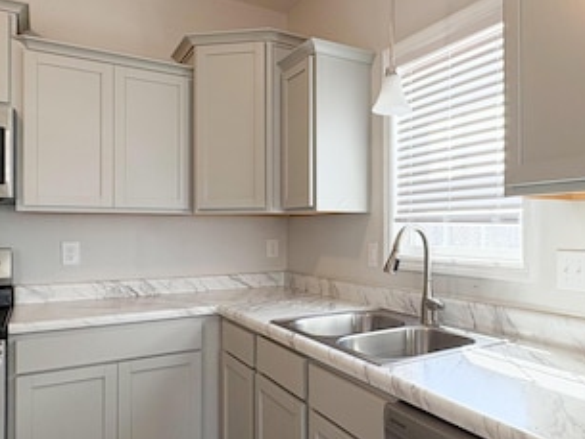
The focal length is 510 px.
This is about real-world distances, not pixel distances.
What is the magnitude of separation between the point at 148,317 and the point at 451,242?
1.42 m

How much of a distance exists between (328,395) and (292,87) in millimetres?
1659

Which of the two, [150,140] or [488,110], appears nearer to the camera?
[488,110]

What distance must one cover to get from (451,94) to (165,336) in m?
1.72

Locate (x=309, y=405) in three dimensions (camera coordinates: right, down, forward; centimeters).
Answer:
(8, 63, 175)

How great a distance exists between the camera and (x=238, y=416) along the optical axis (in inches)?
96.1

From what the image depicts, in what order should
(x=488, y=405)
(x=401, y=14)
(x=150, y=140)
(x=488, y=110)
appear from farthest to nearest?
(x=150, y=140) > (x=401, y=14) > (x=488, y=110) > (x=488, y=405)

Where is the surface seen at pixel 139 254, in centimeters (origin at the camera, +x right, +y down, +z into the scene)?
(-83, 20, 320)

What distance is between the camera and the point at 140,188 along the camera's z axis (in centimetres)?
291

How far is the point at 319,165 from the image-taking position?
8.21ft

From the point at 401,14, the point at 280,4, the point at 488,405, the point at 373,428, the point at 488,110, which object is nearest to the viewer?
the point at 488,405

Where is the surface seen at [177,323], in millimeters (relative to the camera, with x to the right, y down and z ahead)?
(-511, 498, 2609)

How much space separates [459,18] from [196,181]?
1657 mm

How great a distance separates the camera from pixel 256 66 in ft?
9.30

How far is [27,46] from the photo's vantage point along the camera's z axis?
2.69 metres

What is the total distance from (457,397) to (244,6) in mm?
3104

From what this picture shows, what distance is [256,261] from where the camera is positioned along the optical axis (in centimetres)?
345

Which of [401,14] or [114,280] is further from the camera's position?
[114,280]

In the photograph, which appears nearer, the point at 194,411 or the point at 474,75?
the point at 474,75

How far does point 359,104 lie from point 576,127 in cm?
153

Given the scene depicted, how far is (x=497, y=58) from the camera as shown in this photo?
1751mm

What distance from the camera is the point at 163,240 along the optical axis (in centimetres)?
325

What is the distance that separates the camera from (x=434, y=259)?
2.08m
